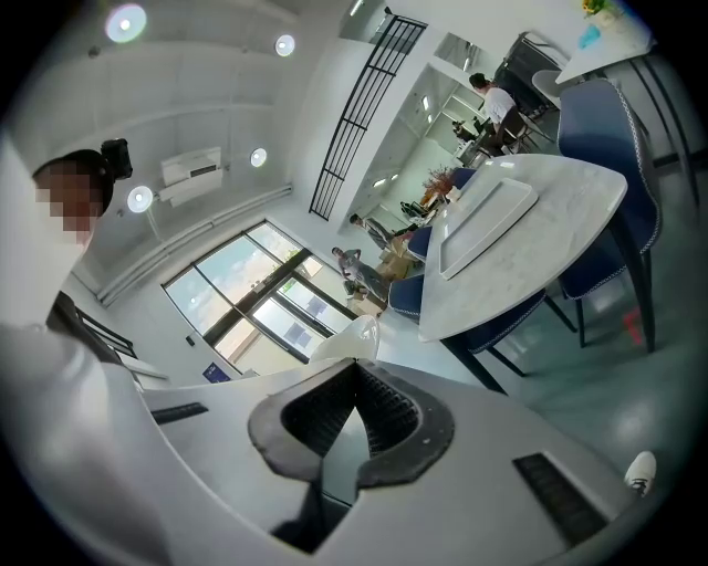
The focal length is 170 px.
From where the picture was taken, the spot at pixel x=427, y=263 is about eighty-one centimetres away.
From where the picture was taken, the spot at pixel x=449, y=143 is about four hundred twenty-one centimetres away.
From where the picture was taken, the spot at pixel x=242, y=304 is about three hundred nineteen centimetres away.
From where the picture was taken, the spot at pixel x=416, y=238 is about one hundred fourteen centimetres away.
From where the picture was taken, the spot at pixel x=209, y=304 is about two hundred eighty-six centimetres away.
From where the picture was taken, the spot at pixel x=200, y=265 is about three hundred fifteen centimetres away.
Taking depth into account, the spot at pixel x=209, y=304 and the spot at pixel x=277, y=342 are one hundred sixty-seven centimetres apart.
